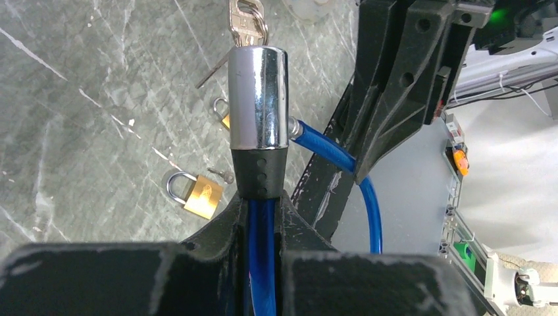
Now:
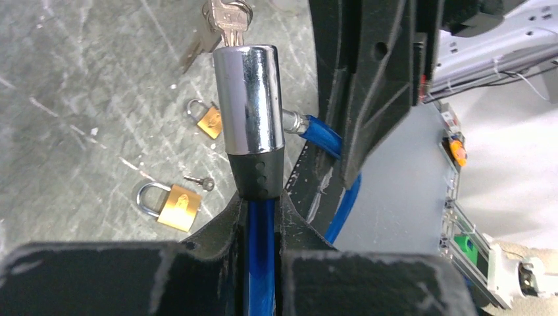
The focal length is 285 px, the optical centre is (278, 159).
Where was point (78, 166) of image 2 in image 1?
[116, 153]
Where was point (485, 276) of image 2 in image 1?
[482, 283]
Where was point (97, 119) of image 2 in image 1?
[134, 111]
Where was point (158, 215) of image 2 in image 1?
[184, 202]
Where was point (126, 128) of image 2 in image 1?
[158, 121]
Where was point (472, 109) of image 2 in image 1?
[476, 121]
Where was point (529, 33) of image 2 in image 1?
[533, 53]
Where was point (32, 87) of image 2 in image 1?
[81, 80]
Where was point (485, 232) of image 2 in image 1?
[484, 243]
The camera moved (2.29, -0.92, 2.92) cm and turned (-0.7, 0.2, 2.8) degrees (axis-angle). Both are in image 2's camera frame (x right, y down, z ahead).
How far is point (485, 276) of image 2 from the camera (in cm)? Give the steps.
In image 1: (482, 283)
Lens distortion: small
Without the rotation = (482, 283) rotated by (0.7, -0.2, -2.8) degrees = (485, 269)
Shift in y = 269 - 276 = -7 px, too small to triangulate
Estimated depth: about 86.1 cm
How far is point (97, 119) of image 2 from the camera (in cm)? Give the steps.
In image 1: (134, 111)
Lens distortion: small
Without the rotation = (134, 111) rotated by (0.7, -0.2, -2.8) degrees = (130, 114)
Shift in x = 130 - 97 = 33 px
Pixels from centre = 130 - 278 = -148 px
Depth = (focal length * move right - pixels from centre * move ahead) / shift = (285 * 2.29 - (-148) * 2.92) / 33 = (652.65 - (-432.16)) / 33 = 1084.81 / 33 = 32.9 cm
